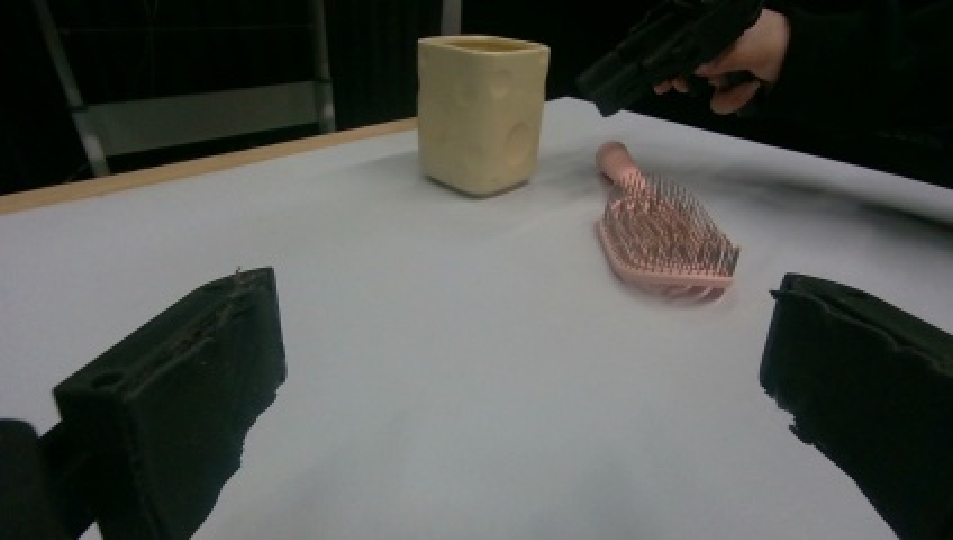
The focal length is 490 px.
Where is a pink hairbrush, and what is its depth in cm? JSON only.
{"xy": [670, 253], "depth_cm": 31.5}
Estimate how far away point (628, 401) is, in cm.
21.6
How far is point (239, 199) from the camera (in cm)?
36.8
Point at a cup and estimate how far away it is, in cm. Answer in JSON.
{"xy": [482, 73], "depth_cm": 33.9}
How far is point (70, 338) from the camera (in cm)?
22.7
